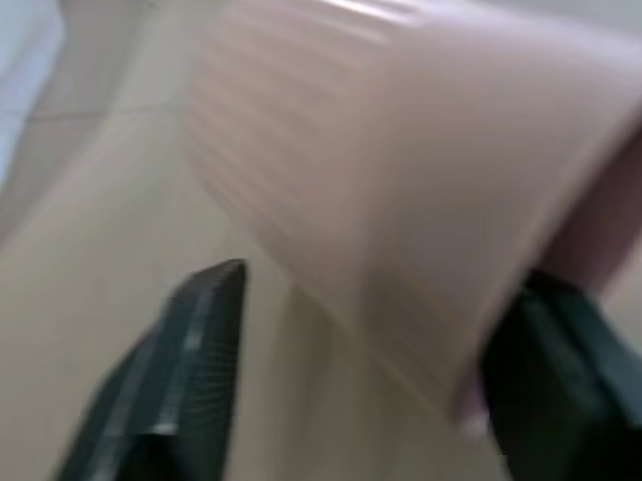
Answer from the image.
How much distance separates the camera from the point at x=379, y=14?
0.09 meters
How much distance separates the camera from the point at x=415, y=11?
0.09 meters
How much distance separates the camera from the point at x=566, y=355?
0.06 meters
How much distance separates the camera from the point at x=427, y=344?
0.08 meters
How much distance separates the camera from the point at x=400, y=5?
0.09 meters
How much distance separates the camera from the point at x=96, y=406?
0.06 meters
